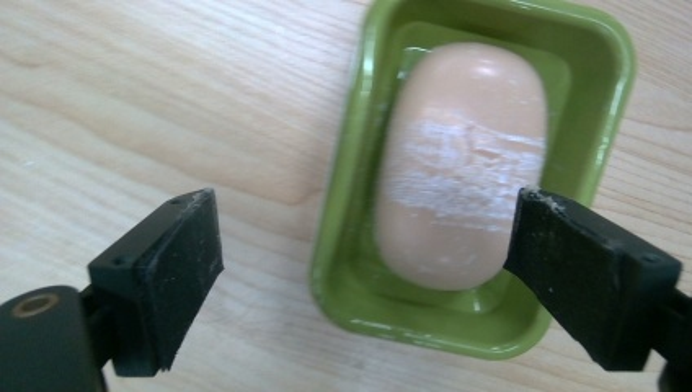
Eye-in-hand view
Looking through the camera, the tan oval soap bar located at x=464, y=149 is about 11.8 centimeters away.
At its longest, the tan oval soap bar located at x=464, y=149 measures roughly 8.5 centimeters.
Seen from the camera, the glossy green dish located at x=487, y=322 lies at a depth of 13.5 centimeters.
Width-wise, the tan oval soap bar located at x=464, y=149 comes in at 5.5 centimeters.
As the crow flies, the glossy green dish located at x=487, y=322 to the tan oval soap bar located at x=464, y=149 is 6.8 centimeters.
